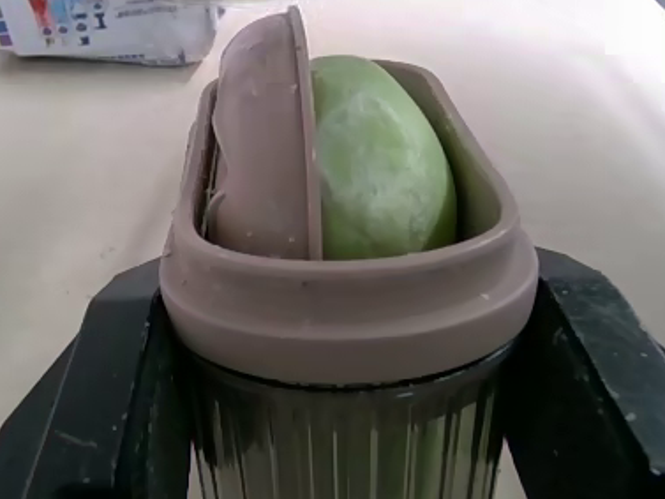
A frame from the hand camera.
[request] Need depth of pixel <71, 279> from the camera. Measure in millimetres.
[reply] 216 millimetres
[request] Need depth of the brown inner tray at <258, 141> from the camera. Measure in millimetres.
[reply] 73 millimetres
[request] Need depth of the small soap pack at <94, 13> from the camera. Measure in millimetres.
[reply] 344 millimetres
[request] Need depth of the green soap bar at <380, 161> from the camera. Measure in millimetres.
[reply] 73 millimetres
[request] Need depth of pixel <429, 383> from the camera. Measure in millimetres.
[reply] 68 millimetres
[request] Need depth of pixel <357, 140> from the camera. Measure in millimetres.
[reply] 73 millimetres
